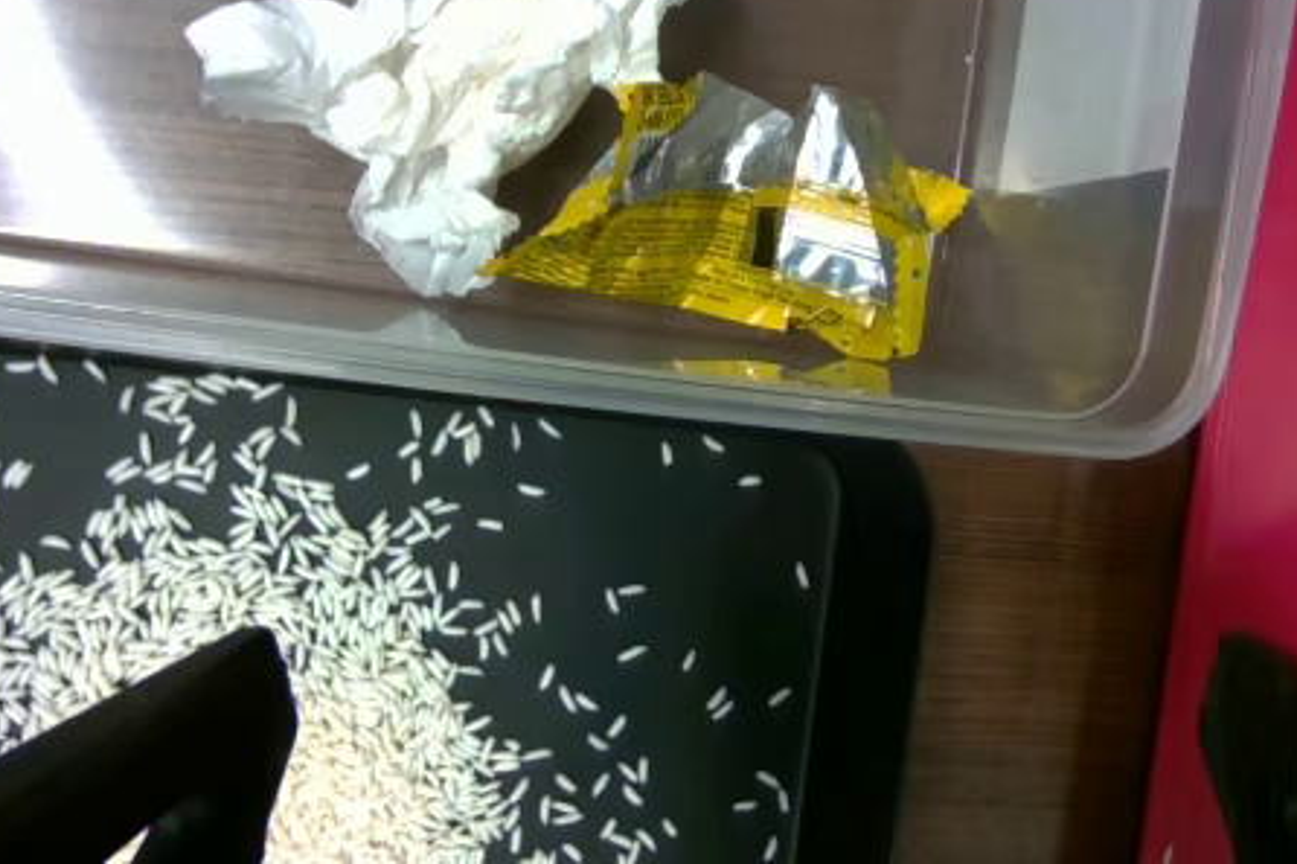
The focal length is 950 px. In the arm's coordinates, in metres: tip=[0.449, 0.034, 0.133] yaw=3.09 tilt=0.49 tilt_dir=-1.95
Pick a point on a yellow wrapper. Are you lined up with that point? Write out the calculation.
Yellow wrapper: at (728, 225)
Spot straight below the gripper: (653, 484)
Gap right in the picture ≈ 0.012 m
Gap up in the picture ≈ 0.059 m
Picture right, in the arm's axes = (cos(yaw), sin(yaw)) = (cos(3.09), sin(3.09)) = (-0.999, 0.052)
Picture up, in the arm's axes = (-sin(yaw), cos(yaw)) = (-0.052, -0.999)
Move = gap right · picture right + gap up · picture up = 0.012 · (-0.999, 0.052) + 0.059 · (-0.052, -0.999) = (-0.015, -0.058) m
Goal = tip + move = (0.449, 0.034) + (-0.015, -0.058) = (0.434, -0.024) m
Length of the move = √((-0.015)² + (-0.058)²) = 0.060 m
Lined up (within 0.02 m)? 0.060 ≥ 0.02, so no
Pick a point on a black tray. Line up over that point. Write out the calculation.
Black tray: at (798, 688)
Spot straight below the gripper: (653, 484)
Gap right in the picture ≈ 0.038 m
Gap up in the picture ≈ -0.052 m
Picture right, in the arm's axes = (cos(yaw), sin(yaw)) = (cos(3.09), sin(3.09)) = (-0.999, 0.052)
Picture up, in the arm's axes = (-sin(yaw), cos(yaw)) = (-0.052, -0.999)
Move = gap right · picture right + gap up · picture up = 0.038 · (-0.999, 0.052) + (-0.052) · (-0.052, -0.999) = (-0.035, 0.054) m
Goal = tip + move = (0.449, 0.034) + (-0.035, 0.054) = (0.414, 0.088) m
Length of the move = √((-0.035)² + 0.054²) = 0.064 m
Lined up to begin with (within 0.02 m)? 0.064 ≥ 0.02, so no
